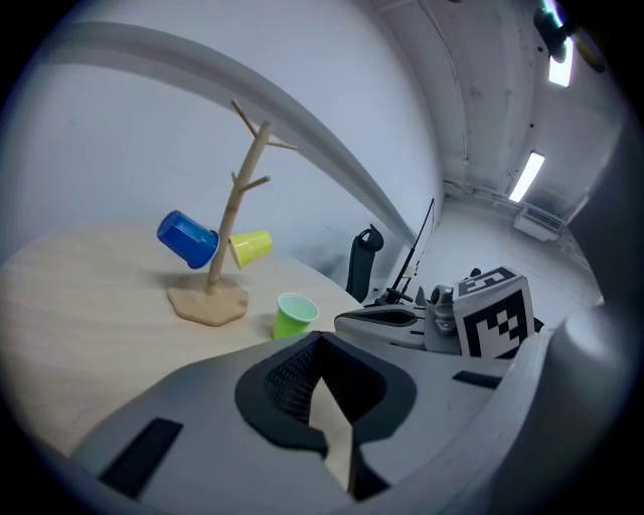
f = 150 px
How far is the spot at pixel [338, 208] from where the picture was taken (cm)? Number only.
119.2

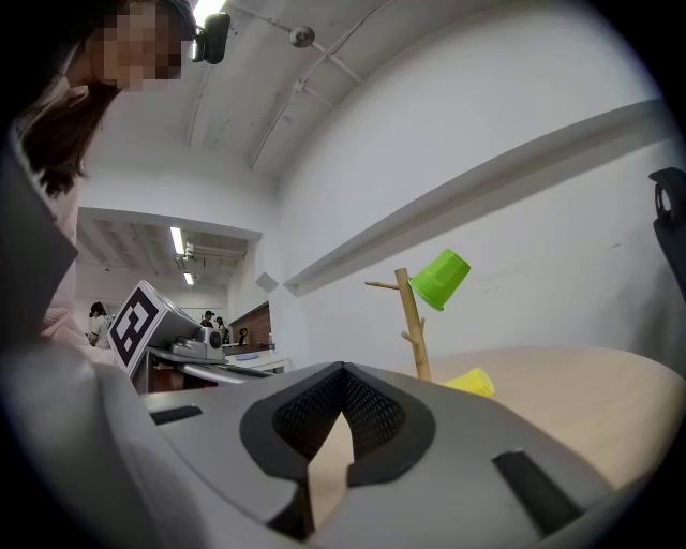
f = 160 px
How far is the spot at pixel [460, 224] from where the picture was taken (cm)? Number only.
66.7

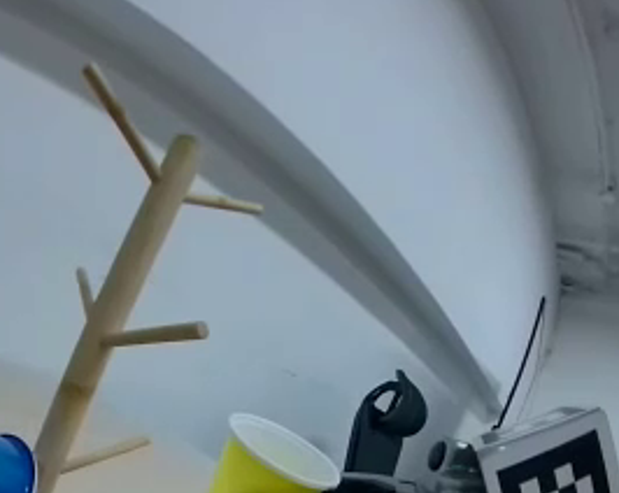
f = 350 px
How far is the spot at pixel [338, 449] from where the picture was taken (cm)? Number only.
135.2

